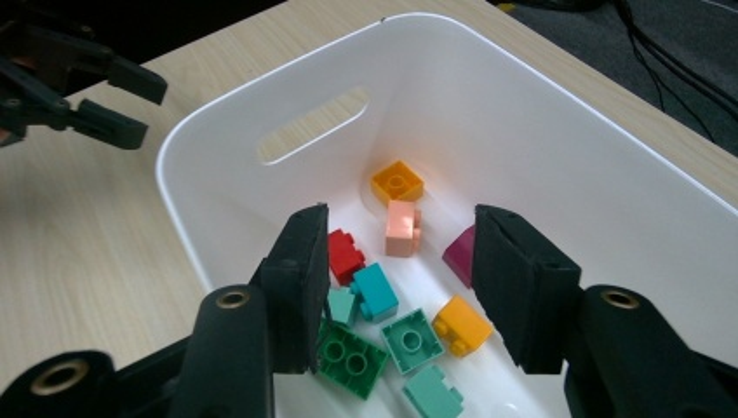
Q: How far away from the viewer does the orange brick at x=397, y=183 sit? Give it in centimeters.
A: 31.3 cm.
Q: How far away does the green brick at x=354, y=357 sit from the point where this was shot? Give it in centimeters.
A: 24.4 cm.
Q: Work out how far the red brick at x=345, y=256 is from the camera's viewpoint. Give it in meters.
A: 0.260 m.
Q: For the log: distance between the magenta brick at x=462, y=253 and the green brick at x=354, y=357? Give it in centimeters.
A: 10.4 cm.
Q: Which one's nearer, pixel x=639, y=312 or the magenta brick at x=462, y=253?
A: Pixel x=639, y=312.
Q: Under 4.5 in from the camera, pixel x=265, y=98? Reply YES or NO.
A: NO.
